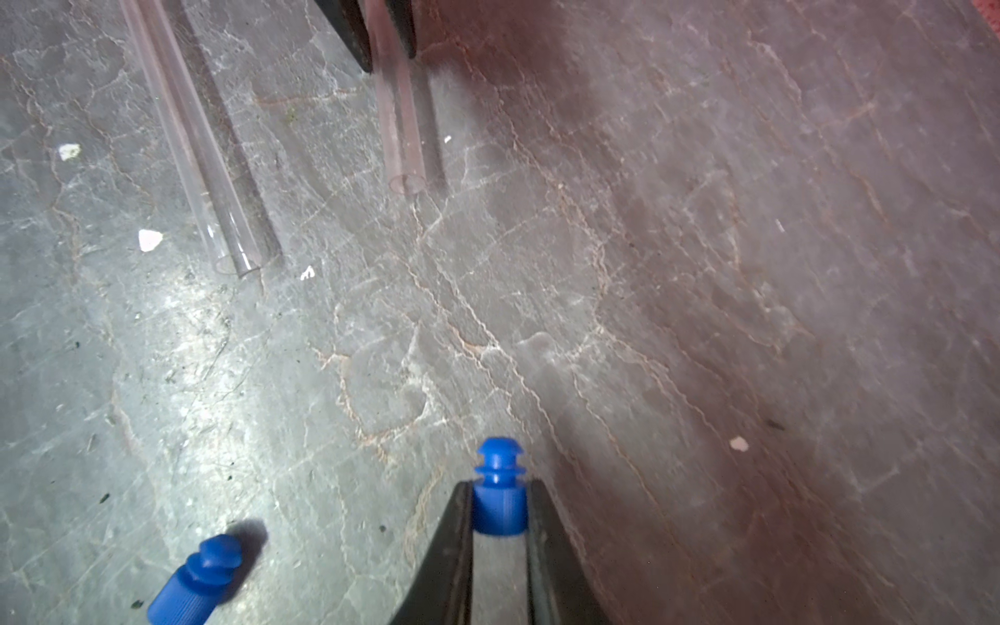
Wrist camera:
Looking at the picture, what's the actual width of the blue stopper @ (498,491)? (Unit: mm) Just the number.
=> 13
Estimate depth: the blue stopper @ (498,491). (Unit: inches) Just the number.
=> 3.6
